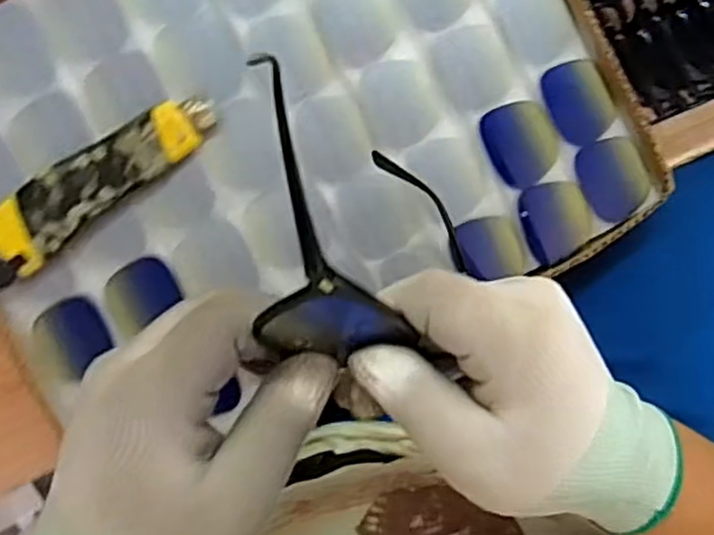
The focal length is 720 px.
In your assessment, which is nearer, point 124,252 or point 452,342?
point 452,342

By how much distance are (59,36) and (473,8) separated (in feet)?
0.79

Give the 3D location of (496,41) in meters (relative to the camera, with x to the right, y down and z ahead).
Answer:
(0.085, -0.137, 0.416)

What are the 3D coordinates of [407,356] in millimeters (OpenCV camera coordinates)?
(20, 32, 262)

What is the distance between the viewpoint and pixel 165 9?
43.6cm

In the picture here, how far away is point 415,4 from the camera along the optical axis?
42.1cm

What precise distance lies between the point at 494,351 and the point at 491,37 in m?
0.24

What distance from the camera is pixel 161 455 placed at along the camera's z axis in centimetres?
25.0

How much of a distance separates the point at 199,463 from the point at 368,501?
0.396 feet

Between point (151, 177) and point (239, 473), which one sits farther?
point (151, 177)

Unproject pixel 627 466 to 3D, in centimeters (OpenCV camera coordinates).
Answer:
(10.6, 7.7, 26.7)

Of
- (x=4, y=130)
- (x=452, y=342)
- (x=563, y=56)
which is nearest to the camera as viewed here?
(x=452, y=342)

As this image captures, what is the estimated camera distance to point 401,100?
42.7 centimetres

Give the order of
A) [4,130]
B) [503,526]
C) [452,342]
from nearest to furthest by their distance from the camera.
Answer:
[452,342]
[503,526]
[4,130]

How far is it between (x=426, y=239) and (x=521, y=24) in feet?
0.46

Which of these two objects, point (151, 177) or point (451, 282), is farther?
point (151, 177)

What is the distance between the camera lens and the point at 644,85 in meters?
0.42

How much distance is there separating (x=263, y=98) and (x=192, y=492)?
25.3 centimetres

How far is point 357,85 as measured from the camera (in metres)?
0.43

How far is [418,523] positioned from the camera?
33.8cm

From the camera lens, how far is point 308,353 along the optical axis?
0.27m

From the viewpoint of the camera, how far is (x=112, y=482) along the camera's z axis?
25.4cm

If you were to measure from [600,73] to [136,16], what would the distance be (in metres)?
0.28
